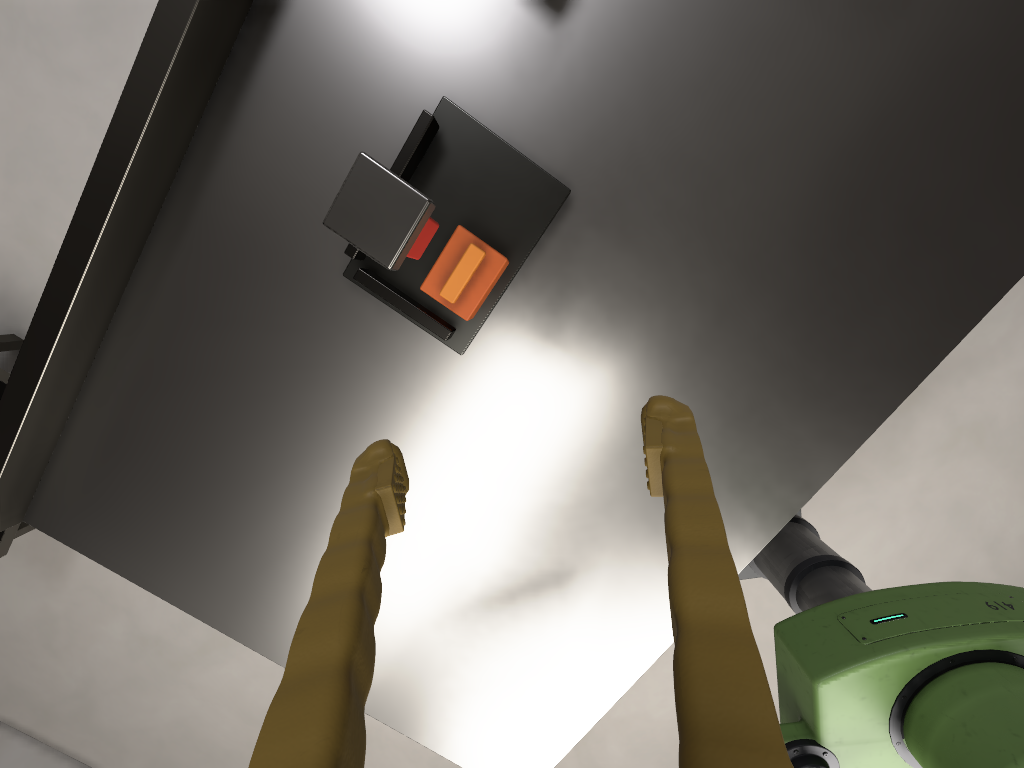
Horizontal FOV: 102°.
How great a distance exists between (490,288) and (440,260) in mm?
54

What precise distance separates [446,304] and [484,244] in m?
0.066

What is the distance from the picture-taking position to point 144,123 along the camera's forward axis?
1.212 feet

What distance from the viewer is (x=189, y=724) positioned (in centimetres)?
176.5

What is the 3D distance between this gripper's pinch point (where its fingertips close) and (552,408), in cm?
29.7

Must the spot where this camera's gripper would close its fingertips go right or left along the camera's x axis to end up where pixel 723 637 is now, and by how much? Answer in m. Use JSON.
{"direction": "right", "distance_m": 0.029}

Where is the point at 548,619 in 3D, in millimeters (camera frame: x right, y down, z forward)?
(47, 301, 527)

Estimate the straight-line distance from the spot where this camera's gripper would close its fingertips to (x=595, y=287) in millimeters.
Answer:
304

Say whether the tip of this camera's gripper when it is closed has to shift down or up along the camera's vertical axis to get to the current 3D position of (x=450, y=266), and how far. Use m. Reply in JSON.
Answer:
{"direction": "up", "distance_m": 0.135}

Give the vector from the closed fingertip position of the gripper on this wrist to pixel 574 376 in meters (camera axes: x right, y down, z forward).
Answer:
(0.065, -0.034, 0.285)

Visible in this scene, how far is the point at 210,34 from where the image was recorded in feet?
1.219

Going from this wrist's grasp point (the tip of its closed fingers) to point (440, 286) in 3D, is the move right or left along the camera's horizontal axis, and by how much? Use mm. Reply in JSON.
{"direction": "left", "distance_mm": 71}

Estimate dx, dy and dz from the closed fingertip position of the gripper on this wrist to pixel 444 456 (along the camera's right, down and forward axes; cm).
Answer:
(-8.3, 5.9, 31.2)

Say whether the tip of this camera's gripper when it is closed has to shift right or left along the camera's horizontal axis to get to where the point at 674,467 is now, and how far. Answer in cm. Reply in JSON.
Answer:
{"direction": "right", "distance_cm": 4.1}

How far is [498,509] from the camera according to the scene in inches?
19.52

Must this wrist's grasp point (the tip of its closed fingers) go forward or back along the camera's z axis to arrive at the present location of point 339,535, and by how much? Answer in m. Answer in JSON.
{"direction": "back", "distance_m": 0.058}

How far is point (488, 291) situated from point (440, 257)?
5.5 centimetres

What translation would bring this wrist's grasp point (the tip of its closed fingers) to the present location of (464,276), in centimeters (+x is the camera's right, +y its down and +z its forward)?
(-4.8, -12.4, 20.7)

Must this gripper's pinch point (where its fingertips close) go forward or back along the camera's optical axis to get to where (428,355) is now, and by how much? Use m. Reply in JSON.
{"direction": "forward", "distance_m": 0.286}

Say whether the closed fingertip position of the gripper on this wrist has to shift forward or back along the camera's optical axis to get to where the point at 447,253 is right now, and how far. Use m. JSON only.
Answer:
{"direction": "forward", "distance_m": 0.211}
